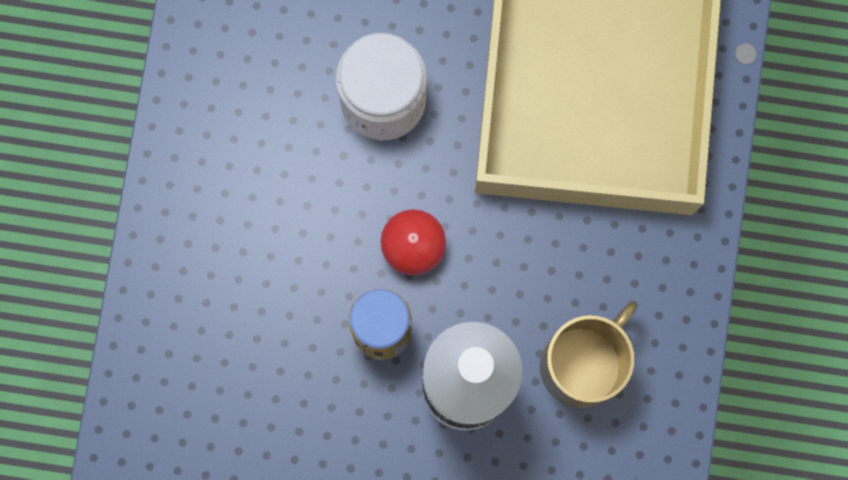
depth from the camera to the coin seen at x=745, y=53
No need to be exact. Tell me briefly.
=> 6 feet or so.
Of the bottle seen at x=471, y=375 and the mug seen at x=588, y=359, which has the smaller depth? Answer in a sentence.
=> I'd say the bottle.
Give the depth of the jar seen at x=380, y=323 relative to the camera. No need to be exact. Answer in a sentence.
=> The jar seen at x=380, y=323 sits about 6 feet away.
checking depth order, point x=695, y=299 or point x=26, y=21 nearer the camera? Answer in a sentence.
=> It looks like point x=695, y=299 is nearer.
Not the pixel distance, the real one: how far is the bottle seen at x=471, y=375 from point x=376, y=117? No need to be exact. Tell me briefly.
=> Around 1 foot.
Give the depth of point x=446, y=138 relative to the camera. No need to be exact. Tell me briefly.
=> Looks like 6 feet.
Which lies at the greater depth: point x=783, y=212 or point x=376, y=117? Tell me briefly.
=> Looks like point x=783, y=212.
